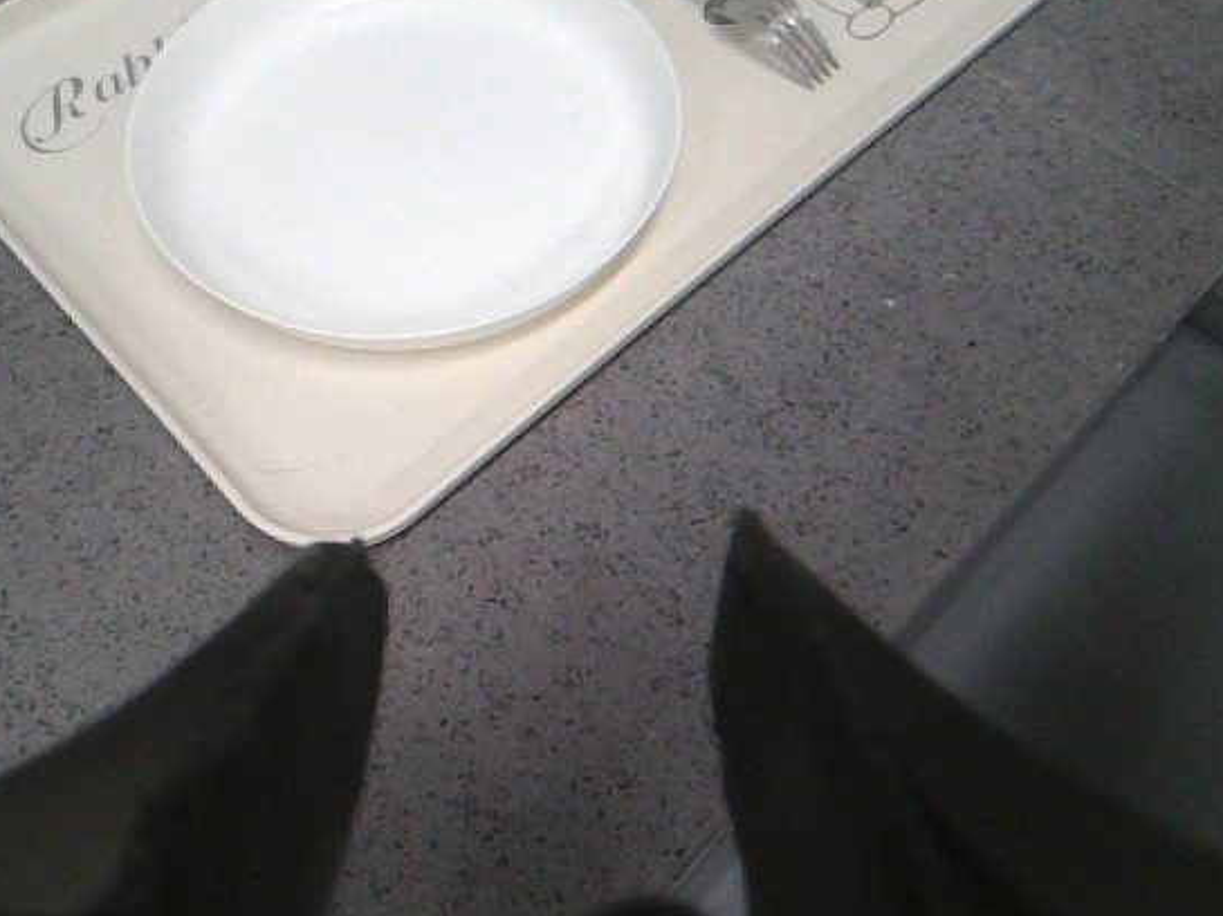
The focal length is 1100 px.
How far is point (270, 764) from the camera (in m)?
0.086
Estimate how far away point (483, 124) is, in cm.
38.8
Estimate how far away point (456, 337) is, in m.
0.333
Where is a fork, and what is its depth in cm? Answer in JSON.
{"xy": [759, 7], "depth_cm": 40.6}
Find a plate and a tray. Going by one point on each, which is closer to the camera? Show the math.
Plate: pixel (405, 138), depth ≈ 38.5 cm
Tray: pixel (330, 441), depth ≈ 32.6 cm
Compare the depths: 32.6 < 38.5
Answer: tray
